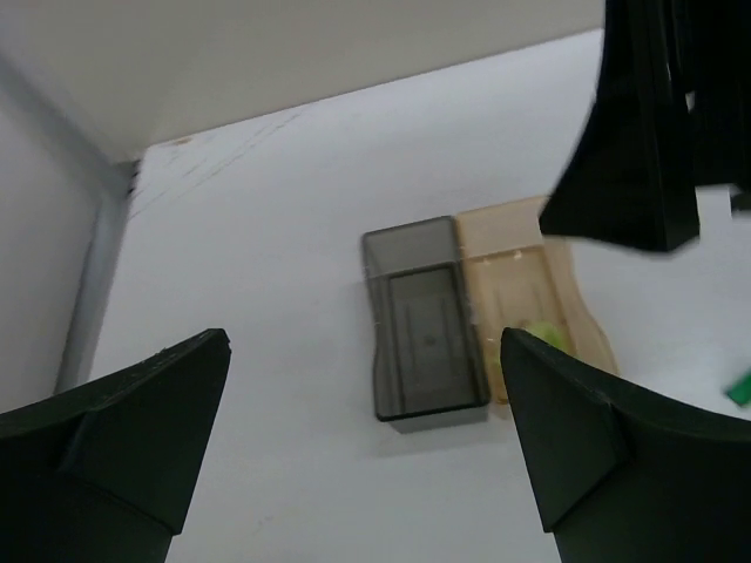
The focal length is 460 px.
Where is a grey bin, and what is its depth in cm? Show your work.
Pixel: (428, 375)
Opposite edges: (397, 228), (437, 426)
Span in the image = sqrt((437 - 397)^2 + (426 - 228)^2) = 202 px
Physical span ≈ 16.4 cm
Distance = focal length * physical span / span in the image = 460 * 16.4 / 202 = 37.3 cm
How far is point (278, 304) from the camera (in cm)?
45.6
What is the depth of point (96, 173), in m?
0.692
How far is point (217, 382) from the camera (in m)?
0.142
